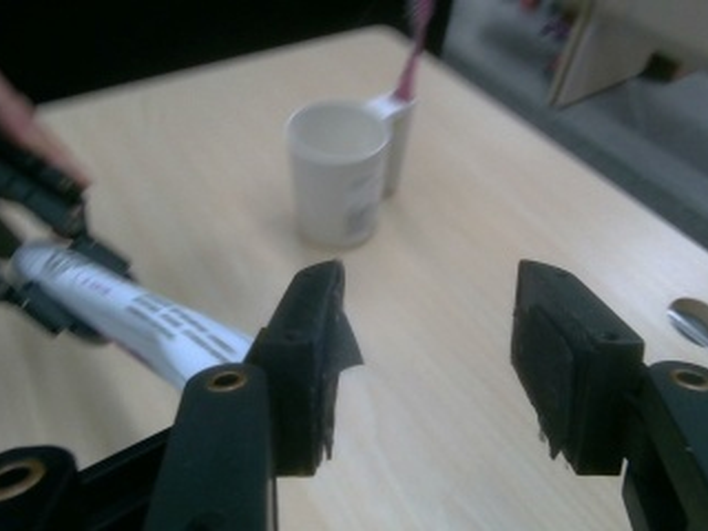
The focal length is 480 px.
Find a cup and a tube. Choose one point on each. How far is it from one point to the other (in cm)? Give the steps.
Cup: at (339, 171), depth ≈ 32.1 cm
Tube: at (127, 304), depth ≈ 20.3 cm
Gap in the image plane ≈ 11.2 cm
Depth gap = 32.1 − 20.3 = 11.8 cm
Straight-line distance = √(gap in the image plane² + depth gap²) = √(11.2² + 11.8²) = 16.3 cm
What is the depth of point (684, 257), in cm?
41.4
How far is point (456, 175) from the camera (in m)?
0.43
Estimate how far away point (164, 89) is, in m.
0.45
